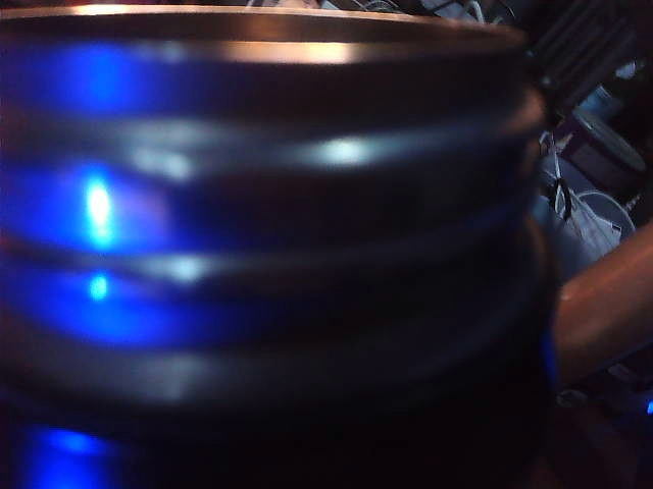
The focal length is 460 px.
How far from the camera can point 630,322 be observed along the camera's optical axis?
0.264 m

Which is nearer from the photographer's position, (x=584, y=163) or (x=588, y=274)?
(x=588, y=274)

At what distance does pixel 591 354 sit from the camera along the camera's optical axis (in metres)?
0.280

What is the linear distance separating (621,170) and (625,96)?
17.64 inches

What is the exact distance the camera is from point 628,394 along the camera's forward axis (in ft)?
0.962

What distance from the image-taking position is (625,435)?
1.269 feet

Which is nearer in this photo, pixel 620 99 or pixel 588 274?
pixel 588 274

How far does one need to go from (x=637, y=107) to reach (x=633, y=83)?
49 mm

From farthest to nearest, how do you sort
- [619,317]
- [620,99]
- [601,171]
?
[620,99] > [601,171] > [619,317]

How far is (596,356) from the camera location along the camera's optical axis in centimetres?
27.9

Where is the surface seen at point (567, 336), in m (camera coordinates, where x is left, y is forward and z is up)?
(-0.146, 0.289, -0.058)

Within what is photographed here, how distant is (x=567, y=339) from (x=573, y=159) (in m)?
0.393

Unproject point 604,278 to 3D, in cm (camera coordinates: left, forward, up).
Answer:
(-16.2, 27.8, -2.1)

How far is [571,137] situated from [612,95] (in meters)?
0.452

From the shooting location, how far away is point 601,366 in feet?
0.915

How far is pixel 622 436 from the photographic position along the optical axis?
38.4 cm

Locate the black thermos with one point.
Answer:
[266, 256]

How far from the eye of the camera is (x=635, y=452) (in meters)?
0.379
